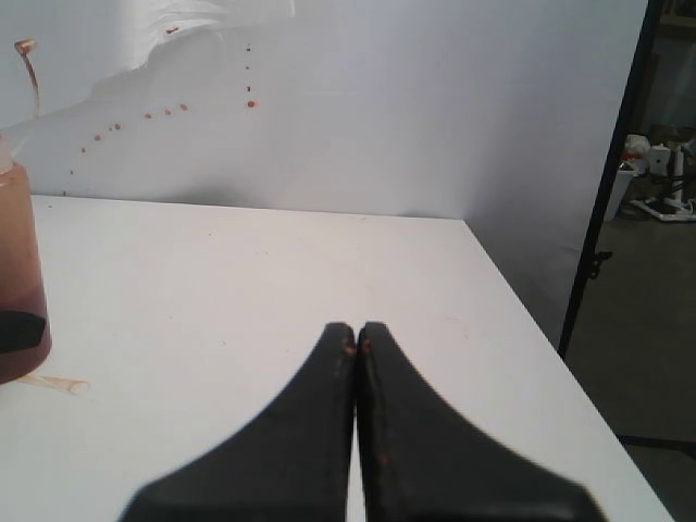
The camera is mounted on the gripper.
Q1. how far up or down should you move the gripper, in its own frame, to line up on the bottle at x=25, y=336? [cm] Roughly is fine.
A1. Down: 10 centimeters.

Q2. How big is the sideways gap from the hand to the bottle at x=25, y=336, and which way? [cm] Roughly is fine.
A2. Left: 20 centimeters.

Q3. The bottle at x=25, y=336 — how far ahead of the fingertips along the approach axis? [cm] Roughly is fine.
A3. 19 centimeters.

